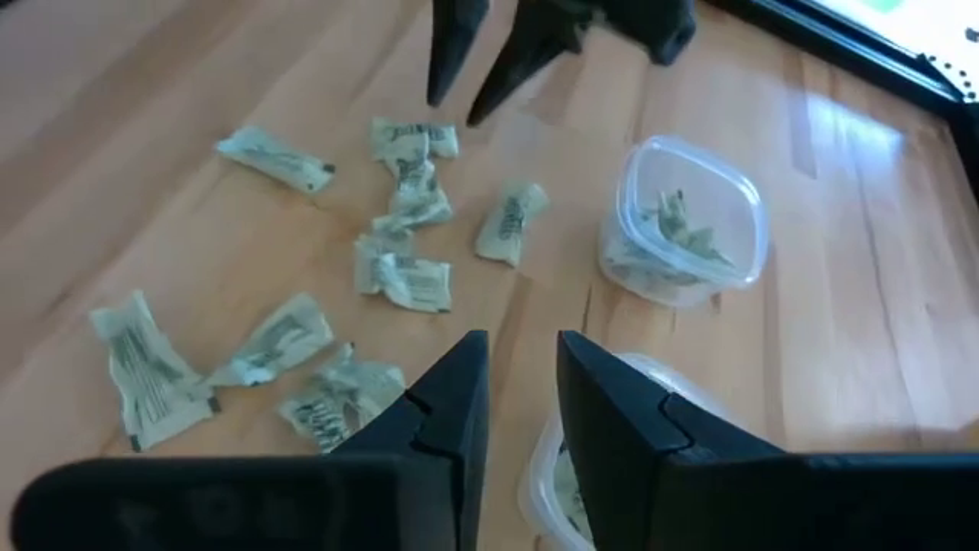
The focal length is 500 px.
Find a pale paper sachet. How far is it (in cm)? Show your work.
Location: (253, 147)
Endpoints: (232, 137), (327, 185)
Apparent size = √((327 - 232)² + (185 - 137)²) = 106 px
Real size ≈ 5.9 cm
Depth = focal length · real size / apparent size = 500 · 5.9 / 106 = 27.8 cm
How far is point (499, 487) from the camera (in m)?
0.223
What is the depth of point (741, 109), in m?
0.432
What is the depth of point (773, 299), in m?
0.330
